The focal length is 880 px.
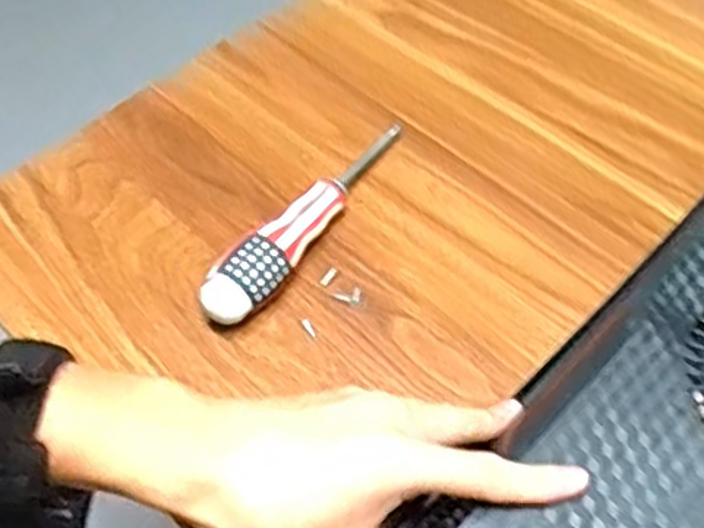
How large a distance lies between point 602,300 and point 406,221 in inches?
5.07

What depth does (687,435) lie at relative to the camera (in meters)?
0.402

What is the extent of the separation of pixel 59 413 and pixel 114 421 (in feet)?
0.073

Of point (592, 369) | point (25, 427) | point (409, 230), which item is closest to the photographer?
point (25, 427)

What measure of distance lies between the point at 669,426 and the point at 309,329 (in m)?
0.202

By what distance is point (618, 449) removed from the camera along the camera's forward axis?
0.399m

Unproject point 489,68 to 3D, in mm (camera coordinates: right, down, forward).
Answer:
(100, -143, 640)

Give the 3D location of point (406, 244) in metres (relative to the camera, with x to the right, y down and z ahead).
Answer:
(0.033, -0.012, 0.541)

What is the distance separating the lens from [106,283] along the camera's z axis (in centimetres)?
53.6

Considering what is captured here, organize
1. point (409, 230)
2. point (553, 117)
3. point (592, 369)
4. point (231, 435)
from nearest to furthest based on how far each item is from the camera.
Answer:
point (231, 435), point (592, 369), point (409, 230), point (553, 117)

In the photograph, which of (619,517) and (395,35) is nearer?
(619,517)

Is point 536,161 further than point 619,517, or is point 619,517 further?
point 536,161

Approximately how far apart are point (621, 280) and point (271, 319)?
0.205 m

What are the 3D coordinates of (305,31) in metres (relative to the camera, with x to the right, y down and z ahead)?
(-0.035, -0.174, 0.656)

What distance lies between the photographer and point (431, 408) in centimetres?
41.2

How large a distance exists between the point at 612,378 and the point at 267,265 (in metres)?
0.199

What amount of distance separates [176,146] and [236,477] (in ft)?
0.982

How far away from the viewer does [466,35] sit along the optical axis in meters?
0.660

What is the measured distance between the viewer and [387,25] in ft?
2.185

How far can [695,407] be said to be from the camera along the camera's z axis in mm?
412

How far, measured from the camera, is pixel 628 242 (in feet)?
1.735

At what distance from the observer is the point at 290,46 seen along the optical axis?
64.4 cm

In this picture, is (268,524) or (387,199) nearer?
(268,524)
